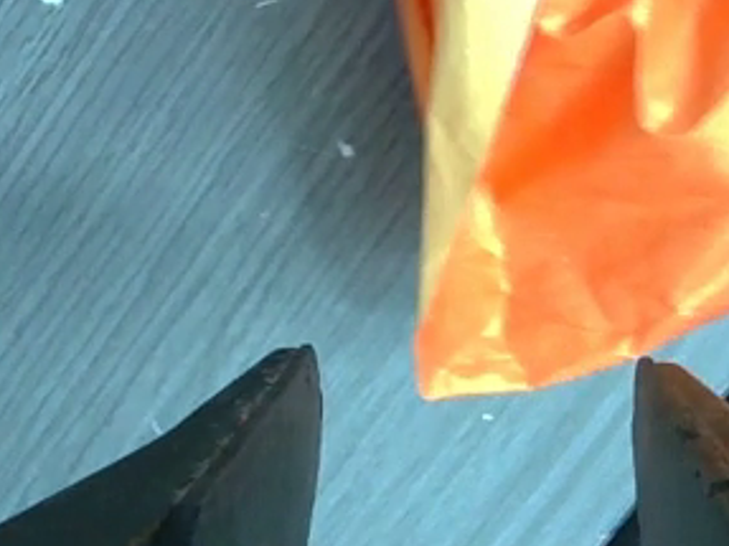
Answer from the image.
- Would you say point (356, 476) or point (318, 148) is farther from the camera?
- Point (356, 476)
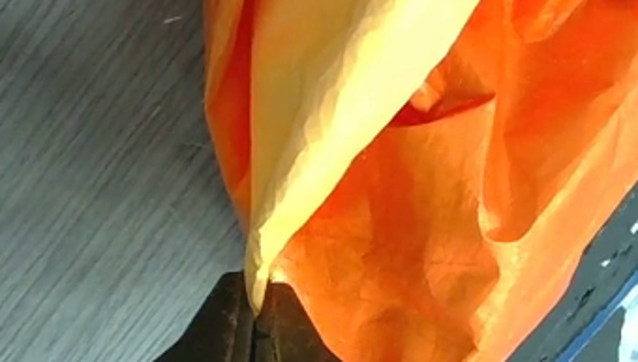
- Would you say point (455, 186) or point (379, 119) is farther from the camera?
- Point (455, 186)
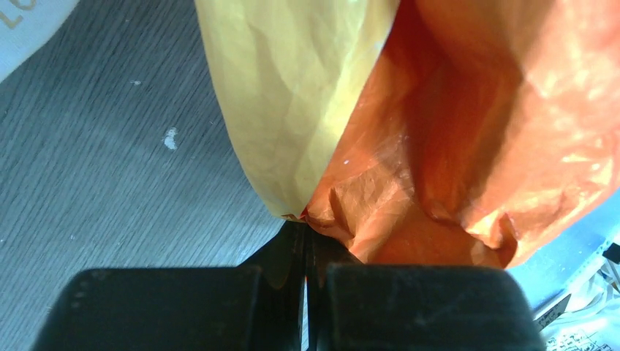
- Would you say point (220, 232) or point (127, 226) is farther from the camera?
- Point (220, 232)
